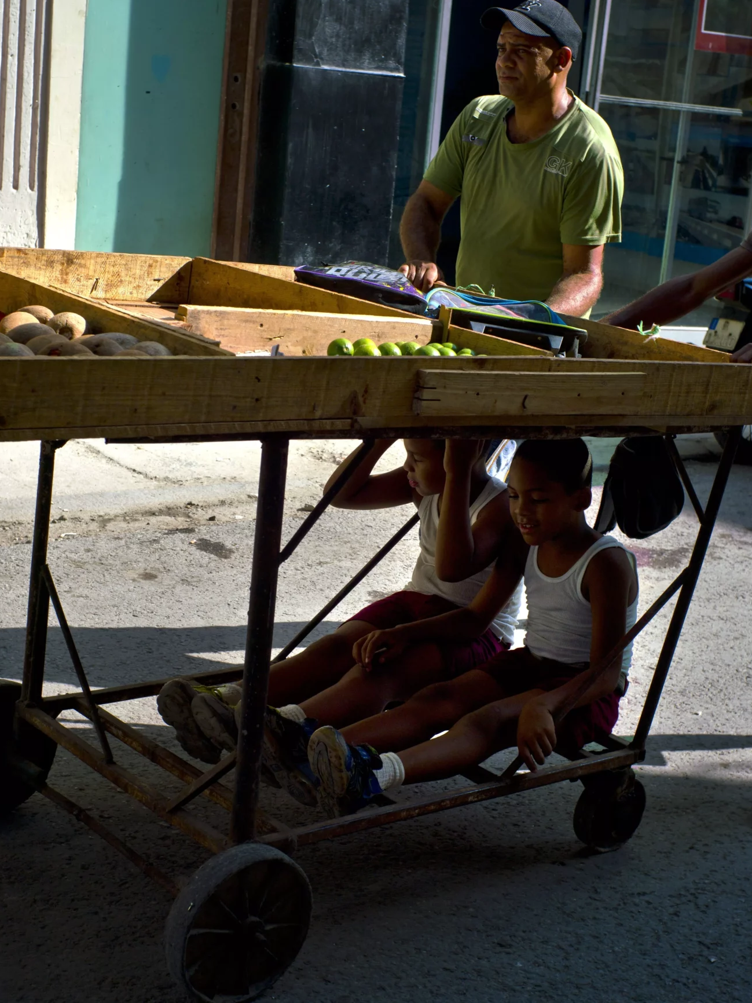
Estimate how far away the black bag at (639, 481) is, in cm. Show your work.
Endpoints: (639, 437), (639, 538)
Real size ≈ 24.6 cm
Apparent size = 538 - 437 = 101 px
Focal length ≈ 1400 px
Depth = focal length * real size / apparent size = 1400 * 24.6 / 101 = 341.0 cm
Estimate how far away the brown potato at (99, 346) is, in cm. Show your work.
Endpoints: (82, 345), (122, 345)
Real size ≈ 7.2 cm
Apparent size = 122 - 82 = 40 px
Depth = focal length * real size / apparent size = 1400 * 7.2 / 40 = 252.0 cm
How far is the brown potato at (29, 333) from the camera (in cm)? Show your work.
Endpoints: (11, 339), (48, 325)
Real size ≈ 7.5 cm
Apparent size = sqrt((48 - 11)^2 + (339 - 325)^2) = 40 px
Depth = focal length * real size / apparent size = 1400 * 7.5 / 40 = 262.5 cm
